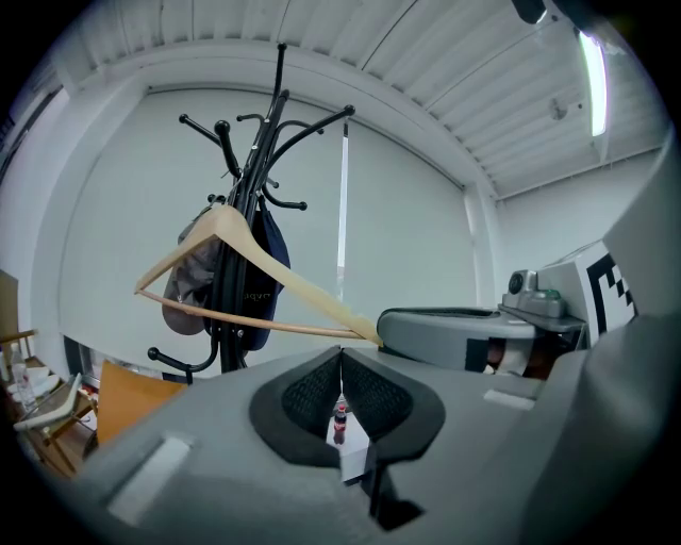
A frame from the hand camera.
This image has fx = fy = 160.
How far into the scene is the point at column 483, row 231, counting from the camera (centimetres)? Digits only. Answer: 151.2
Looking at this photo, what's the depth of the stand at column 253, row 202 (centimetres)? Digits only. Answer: 25.0
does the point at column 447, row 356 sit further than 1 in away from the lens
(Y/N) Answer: Y.
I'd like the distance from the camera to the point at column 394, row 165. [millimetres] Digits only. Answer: 1150
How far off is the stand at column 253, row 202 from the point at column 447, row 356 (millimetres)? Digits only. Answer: 325
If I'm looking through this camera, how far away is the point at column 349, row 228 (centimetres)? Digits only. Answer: 88.9
